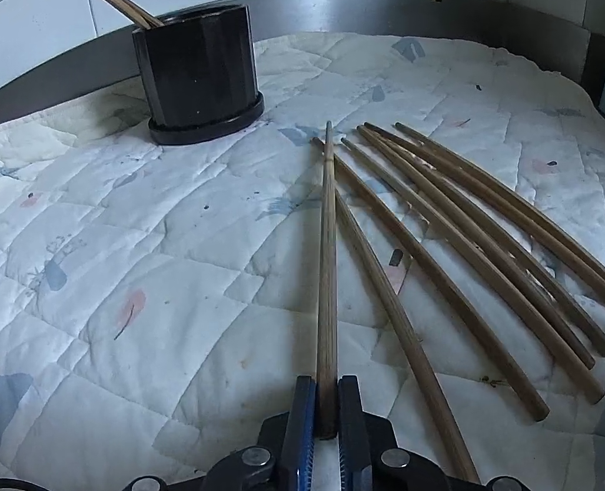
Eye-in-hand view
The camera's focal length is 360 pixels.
The z-distance from the camera to the white quilted cloth located at <94, 260> is 0.196 metres.
The camera sees the point at <239, 177> at a depth of 0.243 metres.
In the comparison between the point at <265, 77> and the black holder located at <200, 66>, the closer to the camera is the black holder located at <200, 66>.
The segment joining the black holder located at <200, 66> and the white quilted cloth located at <94, 260> has a length of 0.169 metres.
Looking at the point at <497, 444> and the point at <429, 197>, what sits nearer the lens is the point at <497, 444>.
In camera coordinates, the point at <498, 274> has a depth of 0.154 metres.
Relative to the camera, the point at <177, 360> sits at a depth of 0.143 metres.
